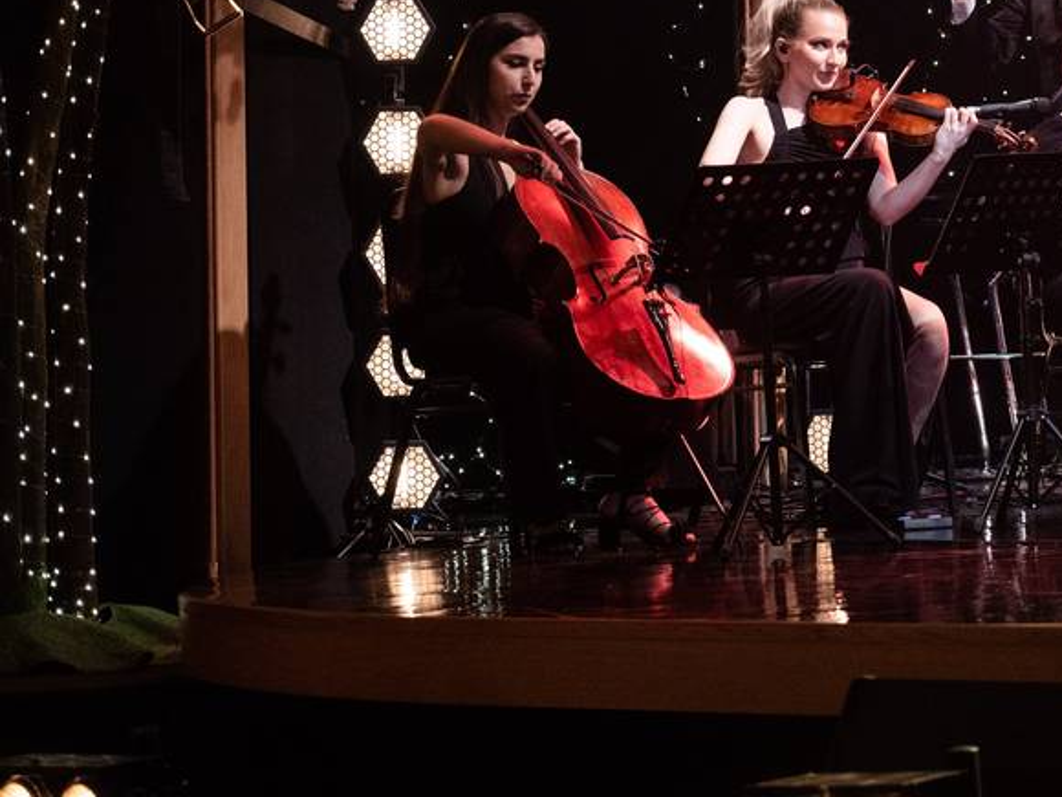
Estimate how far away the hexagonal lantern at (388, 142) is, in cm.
1203.1
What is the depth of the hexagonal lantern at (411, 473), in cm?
1196.9
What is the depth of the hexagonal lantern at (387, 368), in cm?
1205.5
